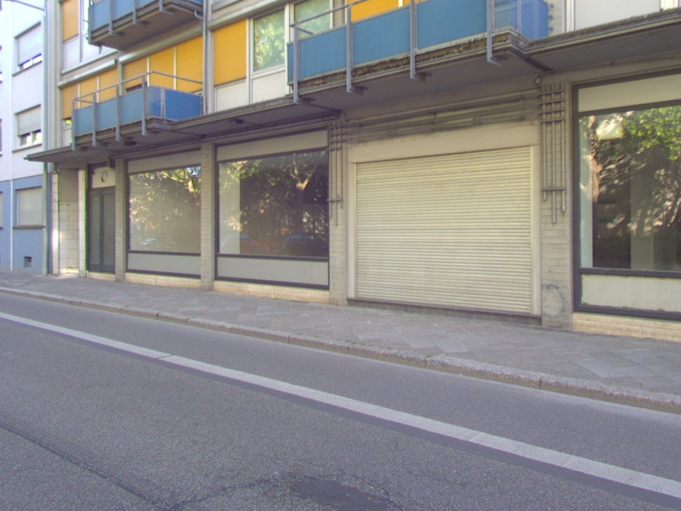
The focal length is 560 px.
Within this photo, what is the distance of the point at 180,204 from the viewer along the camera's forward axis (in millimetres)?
16923

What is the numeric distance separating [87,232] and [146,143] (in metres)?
4.59

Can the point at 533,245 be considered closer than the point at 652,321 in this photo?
No

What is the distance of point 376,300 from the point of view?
10198 mm

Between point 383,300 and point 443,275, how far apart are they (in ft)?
4.12

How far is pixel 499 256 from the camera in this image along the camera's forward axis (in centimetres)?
867

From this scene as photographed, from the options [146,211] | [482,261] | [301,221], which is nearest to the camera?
[482,261]

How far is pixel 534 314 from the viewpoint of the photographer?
27.3ft

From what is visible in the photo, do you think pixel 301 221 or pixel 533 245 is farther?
pixel 301 221

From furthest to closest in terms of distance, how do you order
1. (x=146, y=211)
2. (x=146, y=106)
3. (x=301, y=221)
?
(x=301, y=221) > (x=146, y=211) > (x=146, y=106)

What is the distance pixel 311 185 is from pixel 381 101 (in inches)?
473

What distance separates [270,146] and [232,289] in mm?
3243

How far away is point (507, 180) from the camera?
8491 millimetres

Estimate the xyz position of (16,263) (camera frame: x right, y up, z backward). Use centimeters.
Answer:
(-1192, -31, -2035)

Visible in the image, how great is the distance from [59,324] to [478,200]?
7.37m

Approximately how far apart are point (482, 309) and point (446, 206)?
66.1 inches

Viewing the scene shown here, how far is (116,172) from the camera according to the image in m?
15.6

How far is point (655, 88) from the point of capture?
23.8 feet

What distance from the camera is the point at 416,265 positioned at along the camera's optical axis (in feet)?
31.6

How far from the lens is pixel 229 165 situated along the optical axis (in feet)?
43.5

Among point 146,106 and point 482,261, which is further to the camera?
point 146,106

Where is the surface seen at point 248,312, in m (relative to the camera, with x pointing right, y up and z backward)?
(-1.65, -0.99, -10.12)

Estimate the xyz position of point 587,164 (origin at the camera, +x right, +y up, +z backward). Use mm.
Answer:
(3529, 1272, -8162)
